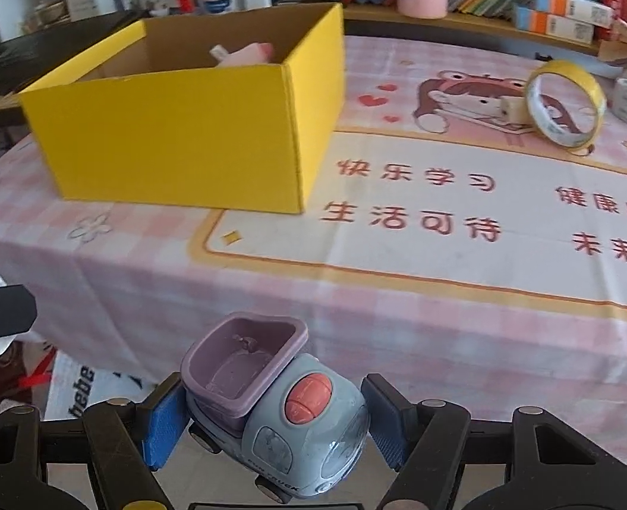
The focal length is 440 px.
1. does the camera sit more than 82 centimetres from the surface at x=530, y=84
No.
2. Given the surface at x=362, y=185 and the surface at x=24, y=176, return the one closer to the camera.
The surface at x=362, y=185.
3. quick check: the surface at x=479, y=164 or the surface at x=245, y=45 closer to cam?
The surface at x=479, y=164.
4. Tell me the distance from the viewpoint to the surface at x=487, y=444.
7.8 centimetres.
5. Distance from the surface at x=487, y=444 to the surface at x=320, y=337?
20.9 centimetres.
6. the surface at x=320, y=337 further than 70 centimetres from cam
No.
